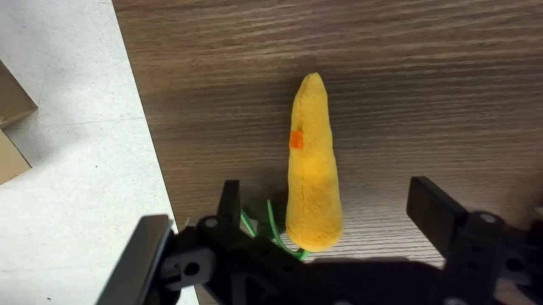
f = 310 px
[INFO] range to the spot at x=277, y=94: 20.2 cm
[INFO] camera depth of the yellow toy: 17.1 cm
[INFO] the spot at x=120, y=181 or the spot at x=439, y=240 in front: the spot at x=439, y=240
